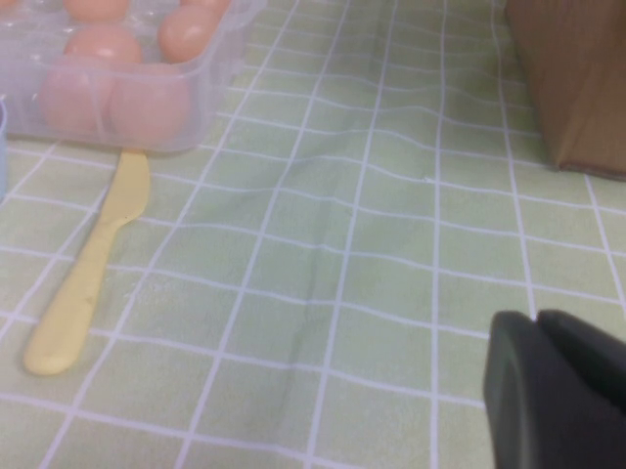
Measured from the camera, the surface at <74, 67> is 338 mm away.
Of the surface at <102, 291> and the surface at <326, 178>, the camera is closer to the surface at <102, 291>.
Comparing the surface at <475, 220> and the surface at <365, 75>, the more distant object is the surface at <365, 75>.
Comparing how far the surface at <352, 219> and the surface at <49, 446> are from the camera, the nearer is the surface at <49, 446>.
